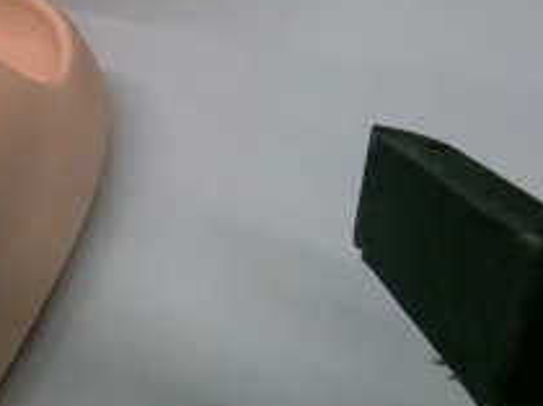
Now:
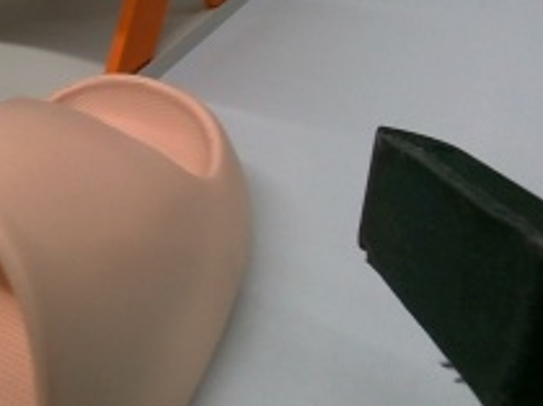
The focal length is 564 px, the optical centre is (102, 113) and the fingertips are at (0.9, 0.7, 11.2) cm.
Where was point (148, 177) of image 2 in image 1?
out of view
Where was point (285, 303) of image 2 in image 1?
[149, 217]
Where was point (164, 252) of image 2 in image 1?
out of view
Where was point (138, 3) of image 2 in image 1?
out of view
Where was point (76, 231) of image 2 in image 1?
out of view
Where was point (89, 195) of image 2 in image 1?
out of view
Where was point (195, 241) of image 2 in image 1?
[31, 152]
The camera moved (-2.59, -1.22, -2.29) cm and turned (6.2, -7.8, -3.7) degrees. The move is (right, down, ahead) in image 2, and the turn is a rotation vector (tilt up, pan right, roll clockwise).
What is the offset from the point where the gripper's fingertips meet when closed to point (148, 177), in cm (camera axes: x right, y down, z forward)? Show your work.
In image 1: out of view, so can't triangulate
Depth by eye ≈ 16.1 cm
Right of the camera = (x − centre x) × depth / focal length = (148 − 102) × 16.1 / 564 = 1.3 cm
Down from the camera = (y − centre y) × depth / focal length = (177 − 113) × 16.1 / 564 = 1.8 cm
From the fingertips = (right, down, depth) − fingertips = (1.3, 1.8, 16.1) − (0.9, 0.7, 11.2) = (0.4, 1.1, 4.9) cm
Between the fingers? no
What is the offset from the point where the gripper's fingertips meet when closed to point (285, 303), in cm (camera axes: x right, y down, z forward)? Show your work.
In image 1: (149, 217)
Lens distortion: small
Corrected for the turn = (149, 217) rotated by (-6.2, 7.8, 3.7) degrees = (221, 290)
Shift in x = 221 − 285 = -64 px
Pixels from centre = 221 − 102 = 119 px
Depth = (focal length × move right − pixels from centre × move ahead) / shift = (564 × (-2.59) − 119 × (-2.29)) / (-64) = (-1460.76 − (-272.51)) / (-64) = -1188.25 / (-64) = 18.6 cm
Right of the camera = (x − centre x) × depth / focal length = (285 − 102) × 18.6 / 564 = 6.0 cm
Down from the camera = (y − centre y) × depth / focal length = (303 − 113) × 18.6 / 564 = 6.3 cm
From the fingertips = (right, down, depth) − fingertips = (6.0, 6.3, 18.6) − (0.9, 0.7, 11.2) = (5.1, 5.6, 7.4) cm
Between the fingers? no
